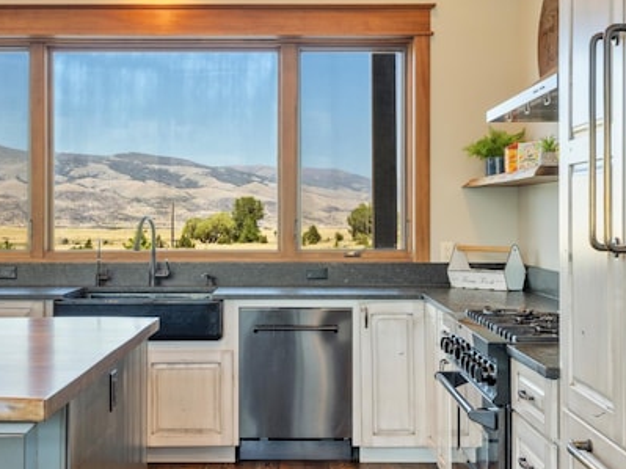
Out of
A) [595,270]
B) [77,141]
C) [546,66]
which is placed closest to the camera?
[595,270]

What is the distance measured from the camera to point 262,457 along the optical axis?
3747 millimetres

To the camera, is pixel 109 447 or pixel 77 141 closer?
pixel 109 447

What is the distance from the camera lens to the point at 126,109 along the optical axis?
14.0 ft

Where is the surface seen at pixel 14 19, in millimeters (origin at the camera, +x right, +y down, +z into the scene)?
(-1761, -1270, 4065)

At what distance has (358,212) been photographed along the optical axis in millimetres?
4308

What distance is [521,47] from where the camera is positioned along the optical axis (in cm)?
409

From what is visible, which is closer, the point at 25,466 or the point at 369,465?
the point at 25,466

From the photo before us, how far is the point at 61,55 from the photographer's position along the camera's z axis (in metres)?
4.23

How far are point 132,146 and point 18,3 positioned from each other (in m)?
1.05

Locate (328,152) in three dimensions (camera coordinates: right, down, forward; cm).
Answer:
(10, -50, 429)

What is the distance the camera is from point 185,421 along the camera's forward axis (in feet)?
12.1

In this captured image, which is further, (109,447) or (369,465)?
(369,465)

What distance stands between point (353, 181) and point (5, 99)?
7.19 feet

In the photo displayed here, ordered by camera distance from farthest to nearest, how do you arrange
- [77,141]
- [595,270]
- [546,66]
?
[77,141] → [546,66] → [595,270]

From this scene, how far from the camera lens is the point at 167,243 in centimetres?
430

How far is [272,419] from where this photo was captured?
3.69 meters

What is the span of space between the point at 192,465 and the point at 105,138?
1.99 meters

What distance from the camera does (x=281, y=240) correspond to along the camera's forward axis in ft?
14.0

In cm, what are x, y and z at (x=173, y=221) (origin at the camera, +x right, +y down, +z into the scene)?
(-86, -8, 431)

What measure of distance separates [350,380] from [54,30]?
2.64m

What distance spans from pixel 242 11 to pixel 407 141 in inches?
49.3

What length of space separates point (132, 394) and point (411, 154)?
243 cm
